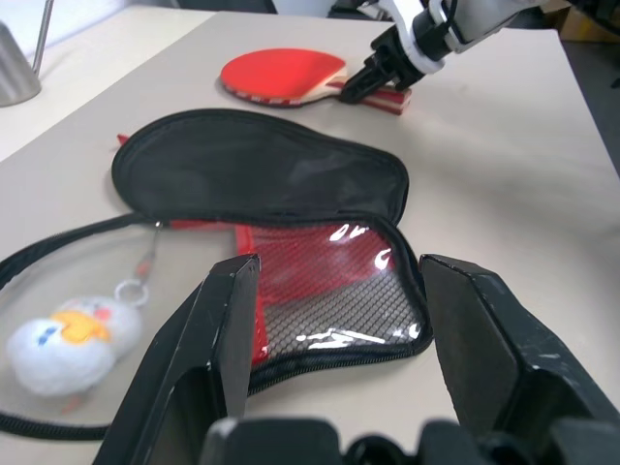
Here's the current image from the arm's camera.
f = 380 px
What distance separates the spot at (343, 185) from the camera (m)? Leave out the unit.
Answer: 0.336
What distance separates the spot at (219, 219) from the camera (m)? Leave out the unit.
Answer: 0.291
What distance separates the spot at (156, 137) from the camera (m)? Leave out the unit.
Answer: 0.400
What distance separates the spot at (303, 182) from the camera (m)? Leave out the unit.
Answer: 0.342
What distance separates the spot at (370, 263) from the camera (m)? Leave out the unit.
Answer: 0.270
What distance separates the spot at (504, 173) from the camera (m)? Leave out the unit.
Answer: 0.352
